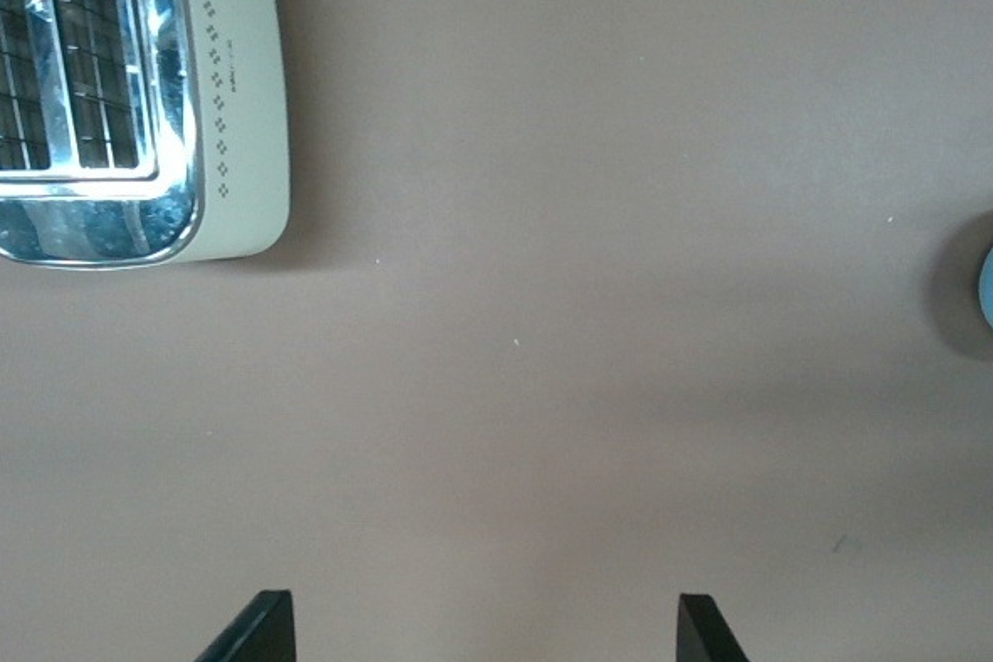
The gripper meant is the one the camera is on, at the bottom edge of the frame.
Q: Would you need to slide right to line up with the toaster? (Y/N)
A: N
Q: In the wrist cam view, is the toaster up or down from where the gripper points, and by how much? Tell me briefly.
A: Target offset 18.5 centimetres up.
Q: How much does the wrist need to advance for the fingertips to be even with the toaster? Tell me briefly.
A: The toaster is 23.9 centimetres ahead.
